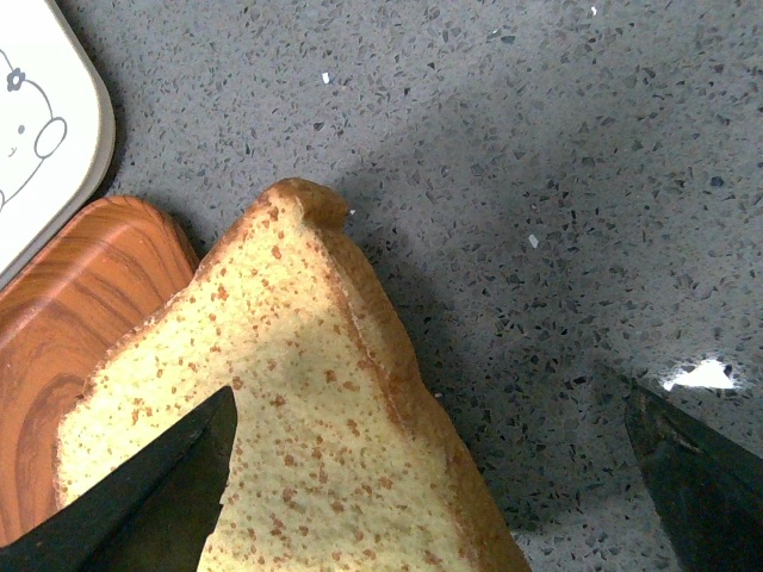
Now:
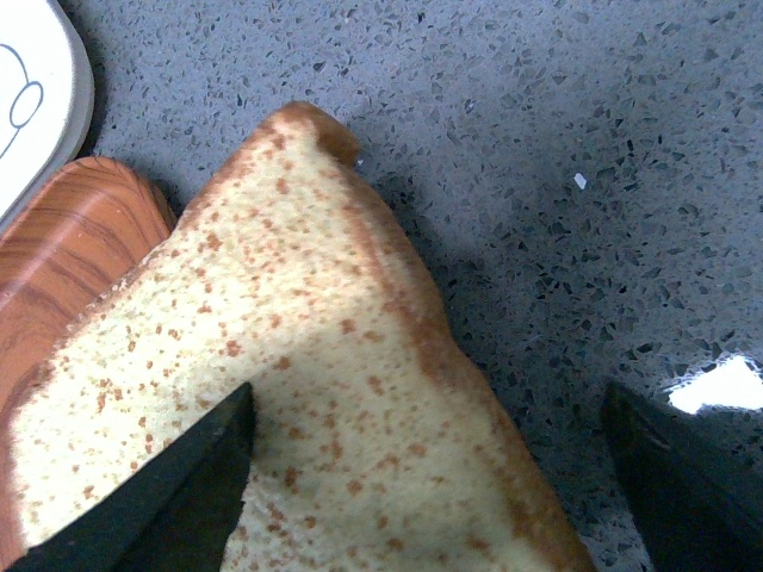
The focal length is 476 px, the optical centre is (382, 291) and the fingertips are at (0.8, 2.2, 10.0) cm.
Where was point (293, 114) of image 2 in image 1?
[285, 191]
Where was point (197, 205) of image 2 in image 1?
[209, 261]
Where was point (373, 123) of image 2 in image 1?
[364, 179]
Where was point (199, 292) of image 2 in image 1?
[211, 334]
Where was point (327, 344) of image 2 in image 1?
[314, 389]
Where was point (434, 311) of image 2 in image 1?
[402, 364]
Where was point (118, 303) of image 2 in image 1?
[148, 336]
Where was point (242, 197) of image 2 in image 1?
[245, 258]
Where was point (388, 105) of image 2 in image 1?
[377, 165]
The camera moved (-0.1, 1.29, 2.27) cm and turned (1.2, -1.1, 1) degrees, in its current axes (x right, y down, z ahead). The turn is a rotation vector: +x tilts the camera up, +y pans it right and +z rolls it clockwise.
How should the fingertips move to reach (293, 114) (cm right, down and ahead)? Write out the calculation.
Same point in image 1: (285, 191)
Lens distortion: small
Without the rotation = (285, 191) rotated by (-1.2, 1.1, -1) degrees = (293, 203)
Shift in y = 203 - 114 = 89 px
Pixels from centre = 203 - 291 = -88 px
Depth = (focal length * move down - pixels from centre * move ahead) / shift = (476 * 1.29 - (-88) * 2.27) / 89 = (614.04 - (-199.76)) / 89 = 813.8 / 89 = 9.1 cm
Right of the camera = (x - centre x) * depth / focal length = (293 - 382) * 9.1 / 476 = -1.7 cm
Down from the camera = (y - centre y) * depth / focal length = (114 - 291) * 9.1 / 476 = -3.4 cm
Offset = (right, down, depth) - fingertips = (-1.7, -3.4, 9.1) - (0.8, 2.2, 10.0) = (-2.5, -5.6, -0.9) cm
Between the fingers? no
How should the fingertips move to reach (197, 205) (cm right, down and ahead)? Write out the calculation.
Same point in image 1: (209, 261)
Lens distortion: small
Without the rotation = (209, 261) rotated by (-1.2, 1.1, -1) degrees = (219, 274)
Shift in y = 274 - 205 = 69 px
Pixels from centre = 274 - 291 = -17 px
Depth = (focal length * move down - pixels from centre * move ahead) / shift = (476 * 1.29 - (-17) * 2.27) / 69 = (614.04 - (-38.59)) / 69 = 652.63 / 69 = 9.5 cm
Right of the camera = (x - centre x) * depth / focal length = (197 - 382) * 9.5 / 476 = -3.7 cm
Down from the camera = (y - centre y) * depth / focal length = (205 - 291) * 9.5 / 476 = -1.7 cm
Offset = (right, down, depth) - fingertips = (-3.7, -1.7, 9.5) - (0.8, 2.2, 10.0) = (-4.5, -3.9, -0.5) cm
Between the fingers? no
